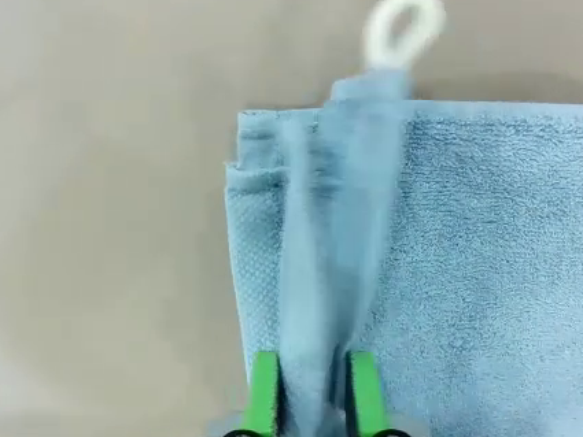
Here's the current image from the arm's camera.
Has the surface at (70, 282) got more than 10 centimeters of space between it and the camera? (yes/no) Yes
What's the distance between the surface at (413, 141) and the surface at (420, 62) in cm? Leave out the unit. 4.4
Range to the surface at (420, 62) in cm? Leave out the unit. 18.5
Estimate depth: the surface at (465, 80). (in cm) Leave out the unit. 18.4
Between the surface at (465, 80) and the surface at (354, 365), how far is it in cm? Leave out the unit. 12.0
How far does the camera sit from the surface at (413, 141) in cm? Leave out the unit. 16.2
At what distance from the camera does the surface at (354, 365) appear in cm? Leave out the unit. 13.0
